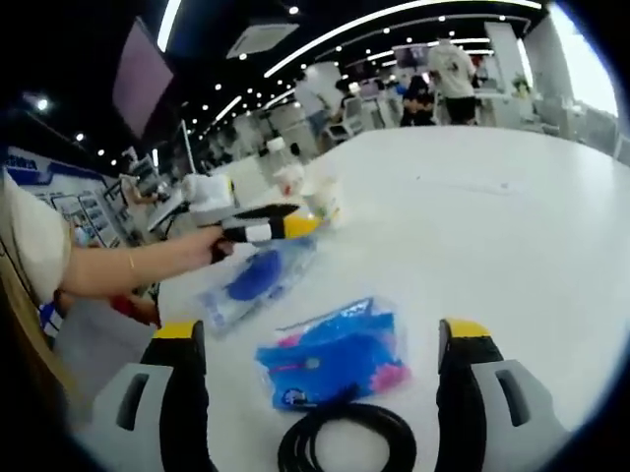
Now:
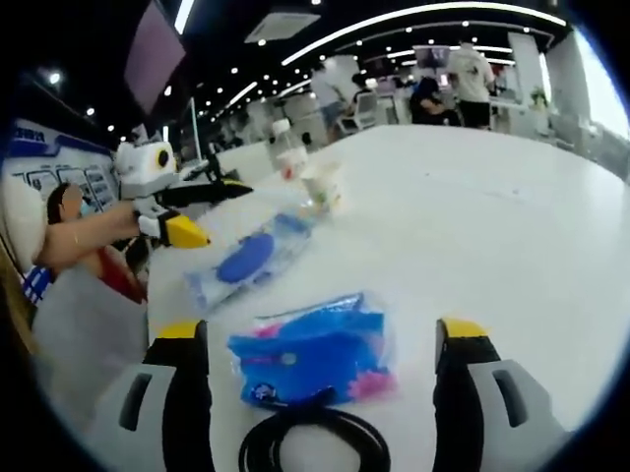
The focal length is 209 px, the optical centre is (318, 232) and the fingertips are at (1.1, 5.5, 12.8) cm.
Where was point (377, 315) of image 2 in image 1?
[387, 315]
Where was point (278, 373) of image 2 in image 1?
[304, 377]
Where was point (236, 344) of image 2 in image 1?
[263, 356]
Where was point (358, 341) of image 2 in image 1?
[372, 340]
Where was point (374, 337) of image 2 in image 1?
[387, 335]
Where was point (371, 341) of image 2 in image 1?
[384, 338]
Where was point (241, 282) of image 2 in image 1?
[256, 298]
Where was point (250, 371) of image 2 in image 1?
[278, 378]
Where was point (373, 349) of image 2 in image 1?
[387, 346]
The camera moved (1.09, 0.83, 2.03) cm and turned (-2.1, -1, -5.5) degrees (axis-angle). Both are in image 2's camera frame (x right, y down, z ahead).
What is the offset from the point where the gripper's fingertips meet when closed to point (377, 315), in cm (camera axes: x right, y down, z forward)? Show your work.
In image 1: (387, 315)
Lens distortion: small
With the camera's turn undone = (387, 315) rotated by (2.1, 1, 5.5) degrees = (382, 313)
Shift in x = 382 − 377 = 5 px, too small to triangulate
Depth by eye ≈ 14.0 cm
Right of the camera ≈ 4.3 cm
Down from the camera ≈ 6.1 cm
Offset = (right, down, depth) − fingertips = (4.3, 6.1, 14.0) − (1.1, 5.5, 12.8) = (3.2, 0.6, 1.2) cm
If I closed now, would that point be between the fingertips? maybe
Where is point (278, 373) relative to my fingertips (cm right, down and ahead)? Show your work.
In image 1: (304, 377)
Lens distortion: too large to triangulate
Depth by eye ≈ 14.2 cm
Right of the camera ≈ -3.4 cm
Down from the camera ≈ 11.7 cm
Offset = (right, down, depth) − fingertips = (-3.4, 11.7, 14.2) − (1.1, 5.5, 12.8) = (-4.5, 6.2, 1.4) cm
If I closed now, would that point be between the fingertips? no
